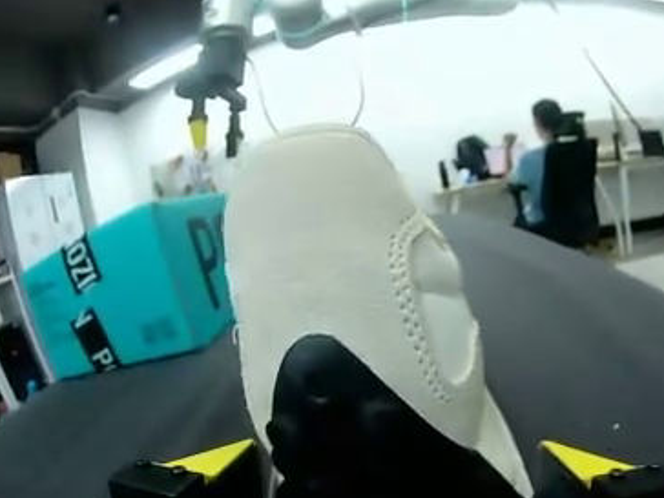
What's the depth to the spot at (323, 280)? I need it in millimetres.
Close to 85 millimetres.
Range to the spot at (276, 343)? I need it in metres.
Its depth is about 0.087 metres.
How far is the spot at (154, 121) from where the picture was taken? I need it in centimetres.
Roughly 356.8 centimetres.
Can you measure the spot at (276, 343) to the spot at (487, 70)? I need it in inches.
~139.3 inches
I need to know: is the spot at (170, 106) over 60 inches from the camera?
yes
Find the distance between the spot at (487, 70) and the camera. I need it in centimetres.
Around 294.0 centimetres.
